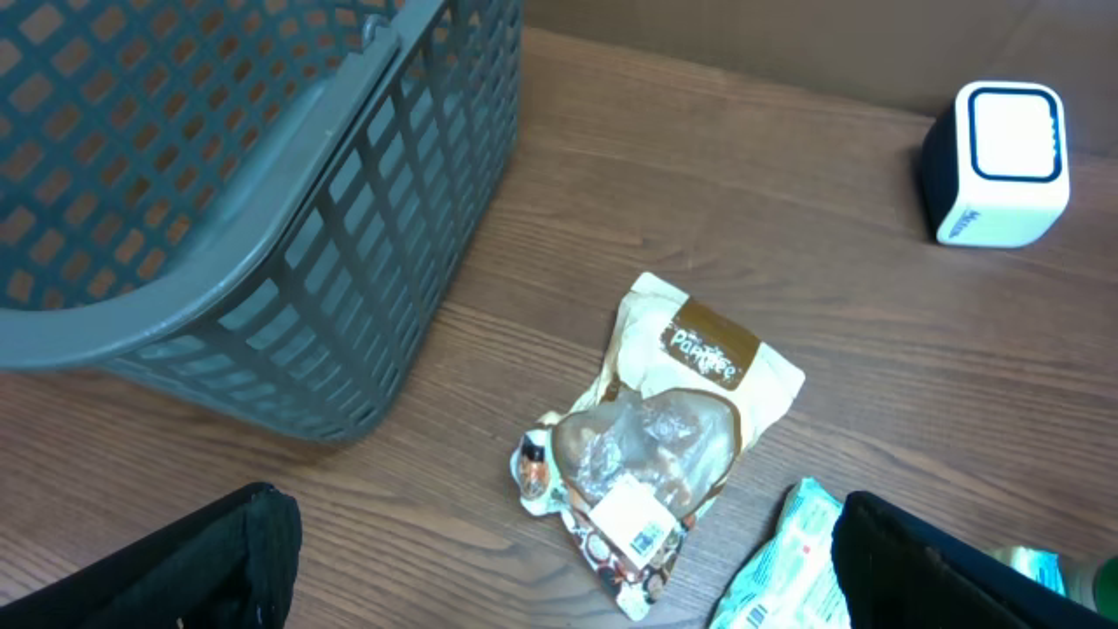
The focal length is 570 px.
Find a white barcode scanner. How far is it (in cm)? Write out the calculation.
Location: (996, 142)
Opposite edges: (994, 82), (994, 247)
Size in pixels = 247 - 82 = 165 px
Actual size ≈ 14.1 cm
Depth = focal length · actual size / size in pixels = 570 · 14.1 / 165 = 48.7 cm
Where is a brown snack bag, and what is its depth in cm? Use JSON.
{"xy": [622, 463], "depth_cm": 38.8}
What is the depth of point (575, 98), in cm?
61.0
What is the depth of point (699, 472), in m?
0.401
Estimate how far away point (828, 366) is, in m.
0.460
